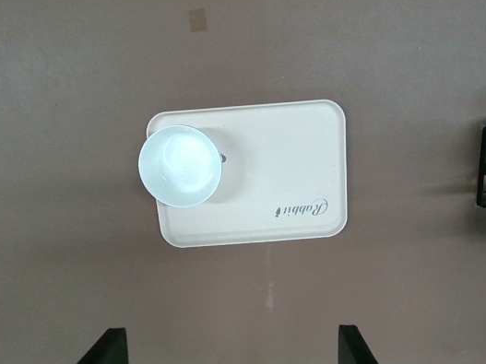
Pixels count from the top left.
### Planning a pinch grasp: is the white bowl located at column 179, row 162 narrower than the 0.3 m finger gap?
Yes

